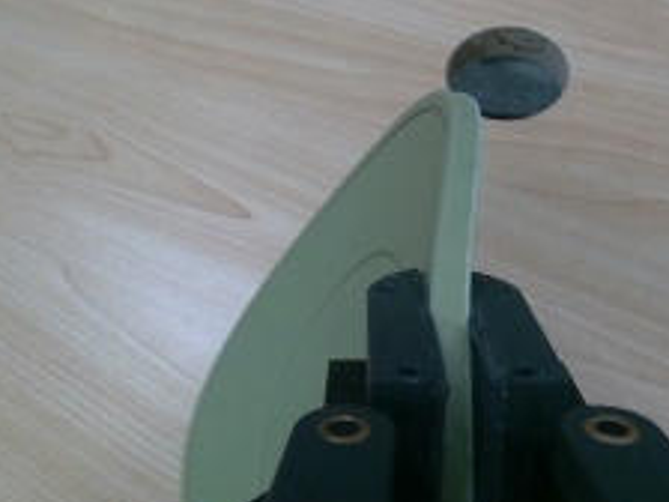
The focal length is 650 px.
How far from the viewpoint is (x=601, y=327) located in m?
0.213

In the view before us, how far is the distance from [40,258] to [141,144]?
6.2cm

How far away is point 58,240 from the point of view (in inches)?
10.46

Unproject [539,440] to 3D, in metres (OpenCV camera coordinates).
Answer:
(0.025, 0.023, 0.076)

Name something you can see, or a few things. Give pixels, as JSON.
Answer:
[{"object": "tilted plate", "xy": [347, 315]}]

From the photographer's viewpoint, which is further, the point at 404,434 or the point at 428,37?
the point at 428,37

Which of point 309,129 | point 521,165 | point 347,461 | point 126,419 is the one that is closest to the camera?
point 347,461

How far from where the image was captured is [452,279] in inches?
4.06

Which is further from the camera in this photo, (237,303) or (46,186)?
(46,186)

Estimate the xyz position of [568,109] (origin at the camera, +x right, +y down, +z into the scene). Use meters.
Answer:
(0.094, -0.057, 0.255)

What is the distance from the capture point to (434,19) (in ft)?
0.946

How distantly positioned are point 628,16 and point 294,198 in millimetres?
162

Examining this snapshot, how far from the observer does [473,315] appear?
96mm

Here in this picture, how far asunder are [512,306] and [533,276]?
0.135 m

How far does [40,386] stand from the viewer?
23.8 cm

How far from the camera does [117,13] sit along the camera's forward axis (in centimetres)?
32.2

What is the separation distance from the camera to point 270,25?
0.302 metres

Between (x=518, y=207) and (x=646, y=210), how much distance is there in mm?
46
